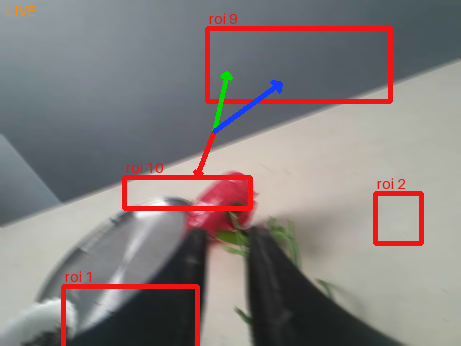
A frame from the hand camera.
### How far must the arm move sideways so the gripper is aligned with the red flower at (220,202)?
0.3 inches to the left

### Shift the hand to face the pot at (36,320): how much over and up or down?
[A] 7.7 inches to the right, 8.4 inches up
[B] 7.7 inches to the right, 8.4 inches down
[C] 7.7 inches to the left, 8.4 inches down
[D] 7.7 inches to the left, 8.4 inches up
[C]

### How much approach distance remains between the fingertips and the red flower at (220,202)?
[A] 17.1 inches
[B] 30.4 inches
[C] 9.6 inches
[C]

